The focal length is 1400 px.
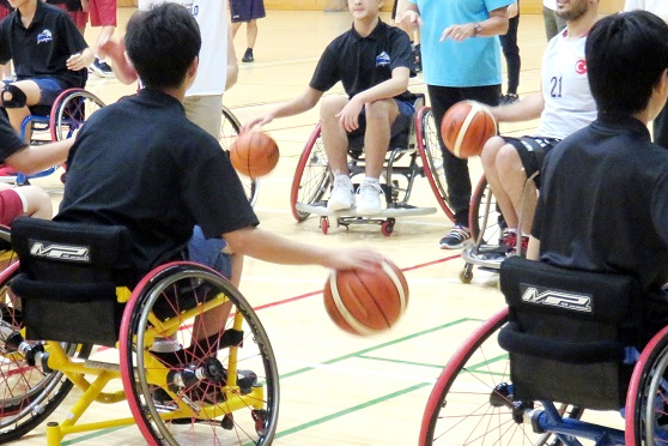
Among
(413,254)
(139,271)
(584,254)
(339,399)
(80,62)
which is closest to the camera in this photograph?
(584,254)

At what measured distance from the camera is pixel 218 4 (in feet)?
18.6

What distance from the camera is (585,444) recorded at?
11.9 feet

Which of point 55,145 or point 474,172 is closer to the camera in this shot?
point 55,145

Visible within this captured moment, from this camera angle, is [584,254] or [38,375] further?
[38,375]

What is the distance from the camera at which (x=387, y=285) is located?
3040 millimetres

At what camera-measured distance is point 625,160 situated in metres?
2.67

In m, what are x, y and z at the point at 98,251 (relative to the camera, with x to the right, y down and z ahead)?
(-0.52, 0.06, 3.12)

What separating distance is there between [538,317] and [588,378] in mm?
155

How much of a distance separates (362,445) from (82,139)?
3.33 feet

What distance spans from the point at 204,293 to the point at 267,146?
2.12m

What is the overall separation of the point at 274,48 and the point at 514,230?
10.6m

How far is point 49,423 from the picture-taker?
3.32 m

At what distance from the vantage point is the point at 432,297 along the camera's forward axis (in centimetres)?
502

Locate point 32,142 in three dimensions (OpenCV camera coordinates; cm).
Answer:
(-165, -44, 772)

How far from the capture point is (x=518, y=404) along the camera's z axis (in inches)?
114

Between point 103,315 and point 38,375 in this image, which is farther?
point 38,375

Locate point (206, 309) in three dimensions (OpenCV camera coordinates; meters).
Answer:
(-0.30, 0.20, 3.27)

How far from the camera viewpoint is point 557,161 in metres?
2.81

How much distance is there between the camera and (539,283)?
268 centimetres

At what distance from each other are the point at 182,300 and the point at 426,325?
5.13ft

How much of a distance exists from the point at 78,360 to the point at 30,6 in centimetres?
405

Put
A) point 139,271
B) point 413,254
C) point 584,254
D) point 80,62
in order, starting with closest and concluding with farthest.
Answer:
1. point 584,254
2. point 139,271
3. point 413,254
4. point 80,62
